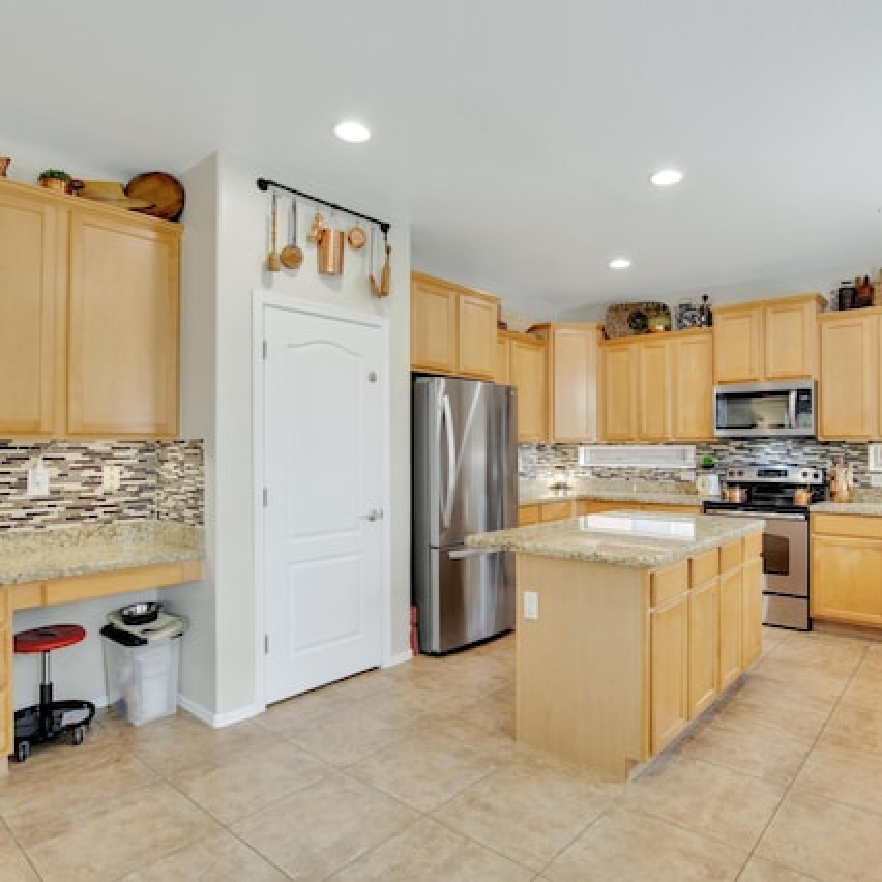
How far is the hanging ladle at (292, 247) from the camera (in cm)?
319.1
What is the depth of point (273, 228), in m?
3.133
